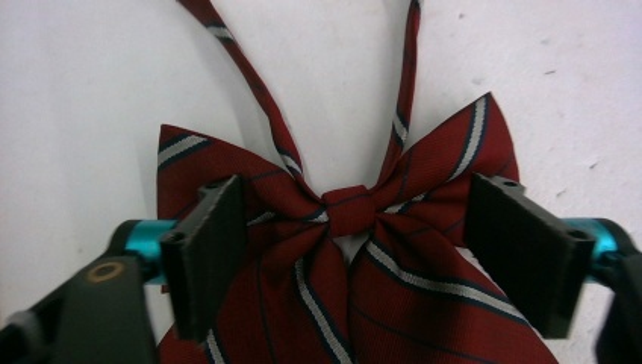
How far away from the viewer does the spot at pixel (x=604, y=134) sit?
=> 135 mm.
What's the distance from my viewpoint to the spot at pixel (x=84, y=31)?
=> 136 mm.
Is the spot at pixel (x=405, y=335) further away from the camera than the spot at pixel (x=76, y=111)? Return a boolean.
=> False
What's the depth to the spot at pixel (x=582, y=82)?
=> 140 mm.
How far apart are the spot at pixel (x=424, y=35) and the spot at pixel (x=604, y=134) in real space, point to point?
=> 85 mm.
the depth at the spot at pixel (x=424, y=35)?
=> 142 mm.
